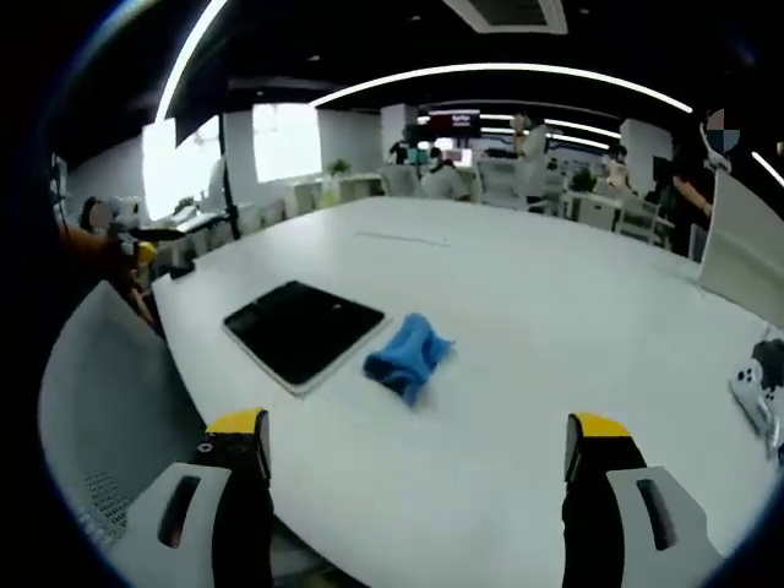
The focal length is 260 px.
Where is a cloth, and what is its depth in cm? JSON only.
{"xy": [409, 357], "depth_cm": 23.2}
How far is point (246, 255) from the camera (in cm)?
63.0
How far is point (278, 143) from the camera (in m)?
3.918
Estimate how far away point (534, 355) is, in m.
0.271
